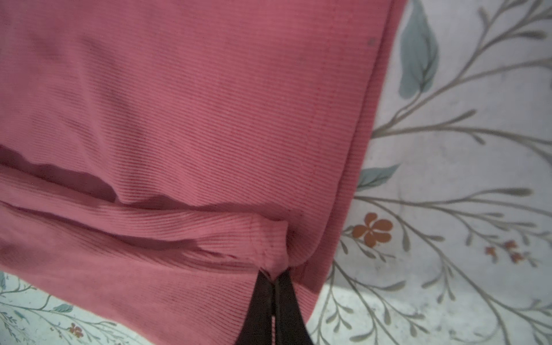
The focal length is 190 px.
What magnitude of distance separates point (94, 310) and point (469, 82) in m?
0.24

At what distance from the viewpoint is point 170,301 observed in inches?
4.54

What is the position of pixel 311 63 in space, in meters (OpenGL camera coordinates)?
(0.014, 0.037, -0.073)

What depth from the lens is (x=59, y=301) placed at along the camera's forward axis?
16.0cm

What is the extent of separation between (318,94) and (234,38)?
3.8 centimetres

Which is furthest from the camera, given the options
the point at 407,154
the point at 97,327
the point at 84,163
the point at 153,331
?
the point at 97,327

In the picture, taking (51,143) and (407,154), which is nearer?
(407,154)

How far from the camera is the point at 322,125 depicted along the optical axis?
7.8 cm

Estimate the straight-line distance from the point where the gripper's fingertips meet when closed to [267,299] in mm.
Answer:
24

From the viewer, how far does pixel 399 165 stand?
0.08m

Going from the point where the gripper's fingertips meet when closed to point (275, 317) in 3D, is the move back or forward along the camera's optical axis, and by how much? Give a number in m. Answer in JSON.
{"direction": "back", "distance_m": 0.020}

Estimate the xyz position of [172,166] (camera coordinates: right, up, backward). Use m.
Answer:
(-0.049, 0.001, -0.092)

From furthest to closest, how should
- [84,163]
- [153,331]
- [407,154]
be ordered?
[153,331]
[84,163]
[407,154]

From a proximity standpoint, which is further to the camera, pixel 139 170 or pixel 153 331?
pixel 153 331

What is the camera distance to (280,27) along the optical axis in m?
0.07

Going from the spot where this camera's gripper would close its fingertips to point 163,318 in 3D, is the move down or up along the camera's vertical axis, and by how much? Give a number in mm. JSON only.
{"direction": "down", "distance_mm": 39}

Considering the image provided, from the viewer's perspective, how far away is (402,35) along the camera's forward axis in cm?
6.7

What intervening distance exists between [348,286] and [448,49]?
3.92 inches

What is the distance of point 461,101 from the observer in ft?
0.22

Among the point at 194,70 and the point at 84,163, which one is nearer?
the point at 194,70

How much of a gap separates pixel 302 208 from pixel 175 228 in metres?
0.07

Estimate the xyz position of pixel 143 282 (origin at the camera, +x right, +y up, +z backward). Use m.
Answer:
(-0.078, -0.064, -0.114)

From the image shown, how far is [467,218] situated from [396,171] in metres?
0.03

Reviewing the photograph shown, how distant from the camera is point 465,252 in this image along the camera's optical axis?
7.9 cm

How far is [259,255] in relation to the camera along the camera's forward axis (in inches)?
3.55

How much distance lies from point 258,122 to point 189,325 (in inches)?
4.83

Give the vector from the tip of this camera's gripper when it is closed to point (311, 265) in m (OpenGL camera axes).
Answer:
(0.019, 0.006, 0.000)
